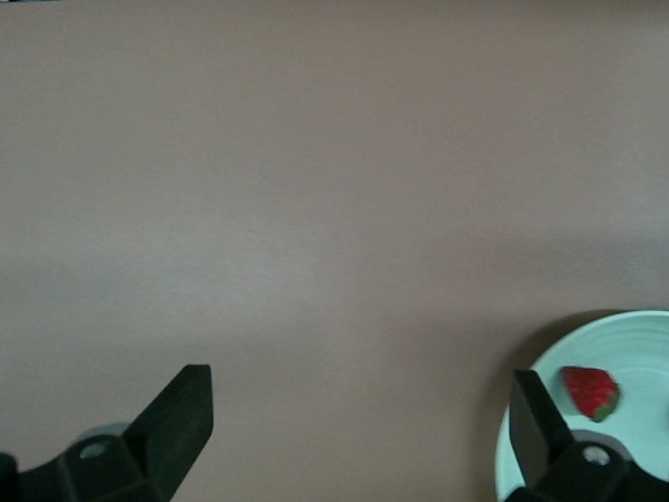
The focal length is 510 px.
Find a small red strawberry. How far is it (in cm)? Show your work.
Position in the image: (591, 386)
Opposite edges: (573, 401), (609, 374)
Apparent size = √((609 - 573)² + (401 - 374)²) = 45 px
Real size ≈ 2.8 cm
Depth = focal length × real size / apparent size = 510 × 2.8 / 45 = 31.7 cm
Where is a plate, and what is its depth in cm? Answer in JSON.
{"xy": [667, 357], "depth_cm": 33.6}
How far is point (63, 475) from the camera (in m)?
0.098
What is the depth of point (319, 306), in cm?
35.4
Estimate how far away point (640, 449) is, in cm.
33.1
